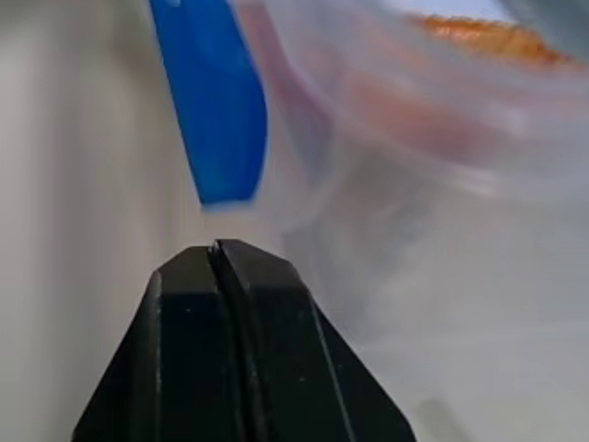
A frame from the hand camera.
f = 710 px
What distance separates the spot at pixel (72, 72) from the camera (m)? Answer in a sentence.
The range from the camera to the spot at pixel (72, 72) is 0.19 metres.
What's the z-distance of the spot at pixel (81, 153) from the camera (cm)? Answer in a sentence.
The spot at pixel (81, 153) is at a depth of 17 centimetres.
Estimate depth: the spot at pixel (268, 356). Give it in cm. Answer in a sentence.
From the lens, the spot at pixel (268, 356) is about 7 centimetres away.
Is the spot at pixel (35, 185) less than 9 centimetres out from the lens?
no
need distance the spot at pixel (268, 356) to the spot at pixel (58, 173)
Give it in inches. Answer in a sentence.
The vector from the spot at pixel (268, 356) to the spot at pixel (58, 173) has a length of 5 inches.
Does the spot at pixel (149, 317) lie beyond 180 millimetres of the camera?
no
